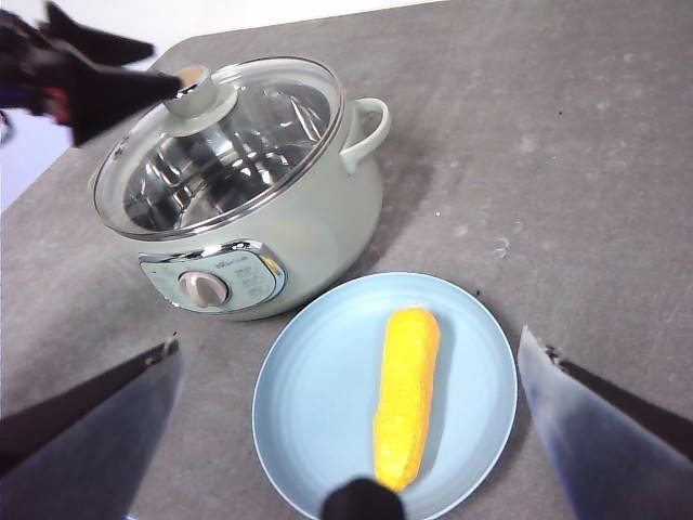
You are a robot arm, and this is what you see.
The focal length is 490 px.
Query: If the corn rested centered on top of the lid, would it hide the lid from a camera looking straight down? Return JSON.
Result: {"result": "no"}
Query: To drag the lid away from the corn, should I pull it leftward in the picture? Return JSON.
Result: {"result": "yes"}
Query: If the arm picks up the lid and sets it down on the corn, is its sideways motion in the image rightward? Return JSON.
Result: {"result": "yes"}
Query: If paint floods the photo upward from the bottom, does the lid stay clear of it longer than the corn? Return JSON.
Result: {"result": "yes"}
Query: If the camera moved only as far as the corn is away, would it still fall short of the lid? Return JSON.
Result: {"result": "yes"}
